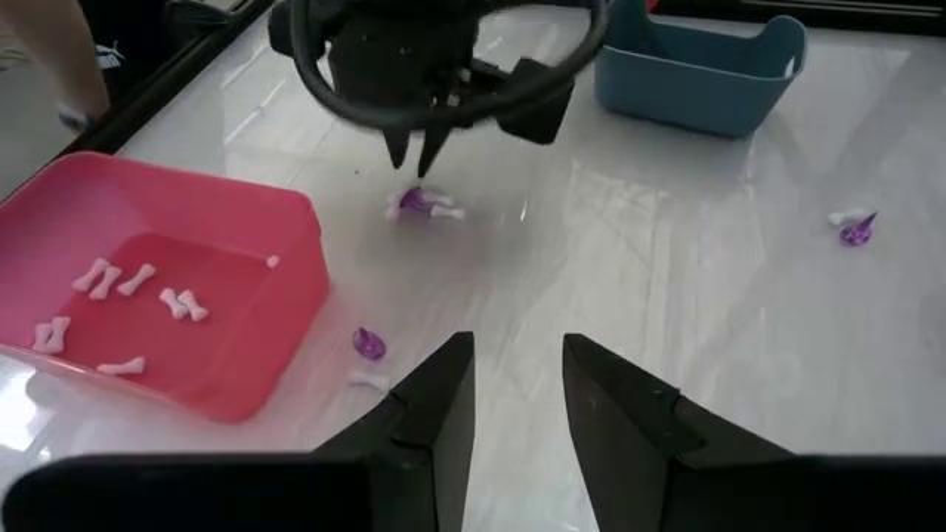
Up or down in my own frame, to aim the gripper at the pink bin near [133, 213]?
down
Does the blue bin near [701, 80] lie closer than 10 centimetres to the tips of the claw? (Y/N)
N
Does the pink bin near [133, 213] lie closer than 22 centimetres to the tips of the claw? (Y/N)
N
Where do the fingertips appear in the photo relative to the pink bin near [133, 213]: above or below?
below
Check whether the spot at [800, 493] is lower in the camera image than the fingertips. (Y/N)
Y
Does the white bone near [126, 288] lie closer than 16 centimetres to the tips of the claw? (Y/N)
N
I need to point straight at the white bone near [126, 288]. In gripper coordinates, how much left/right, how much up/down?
left by 24.0 centimetres; down by 6.2 centimetres
